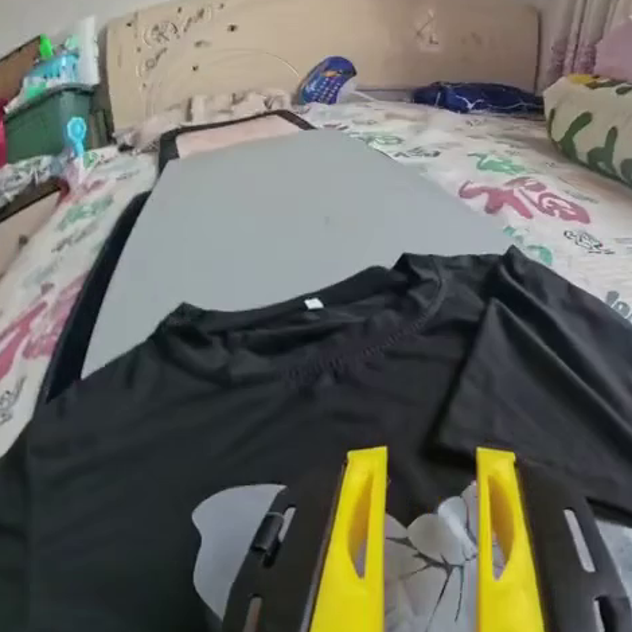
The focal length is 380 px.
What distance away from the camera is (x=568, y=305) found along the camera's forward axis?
34.0 centimetres

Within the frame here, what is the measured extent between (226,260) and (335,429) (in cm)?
33.1

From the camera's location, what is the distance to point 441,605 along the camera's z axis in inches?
6.33

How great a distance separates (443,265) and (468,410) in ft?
0.671

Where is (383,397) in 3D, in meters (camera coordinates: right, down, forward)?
(0.052, 0.063, 0.288)

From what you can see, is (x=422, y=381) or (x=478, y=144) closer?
(x=422, y=381)

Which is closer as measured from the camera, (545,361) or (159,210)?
(545,361)

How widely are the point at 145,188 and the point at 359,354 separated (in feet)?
3.214

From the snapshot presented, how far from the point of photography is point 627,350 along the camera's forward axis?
0.282 meters

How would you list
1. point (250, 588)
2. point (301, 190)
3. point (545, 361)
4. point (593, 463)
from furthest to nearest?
point (301, 190) → point (545, 361) → point (593, 463) → point (250, 588)

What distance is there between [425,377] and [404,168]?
2.123 ft

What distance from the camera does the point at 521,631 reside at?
4.4cm

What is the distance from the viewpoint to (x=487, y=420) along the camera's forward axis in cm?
25.1

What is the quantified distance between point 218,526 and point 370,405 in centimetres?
14.2

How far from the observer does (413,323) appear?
1.132 feet

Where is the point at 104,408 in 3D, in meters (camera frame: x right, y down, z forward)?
(-0.203, 0.069, 0.334)

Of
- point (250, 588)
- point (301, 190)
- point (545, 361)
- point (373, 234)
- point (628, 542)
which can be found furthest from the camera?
point (301, 190)

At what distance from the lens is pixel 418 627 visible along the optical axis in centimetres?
15.4

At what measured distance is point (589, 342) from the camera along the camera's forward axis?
300 mm

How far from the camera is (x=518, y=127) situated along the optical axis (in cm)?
146.9

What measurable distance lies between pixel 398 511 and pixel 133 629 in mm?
196

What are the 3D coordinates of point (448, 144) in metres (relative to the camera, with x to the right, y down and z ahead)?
(0.349, -0.530, 1.064)
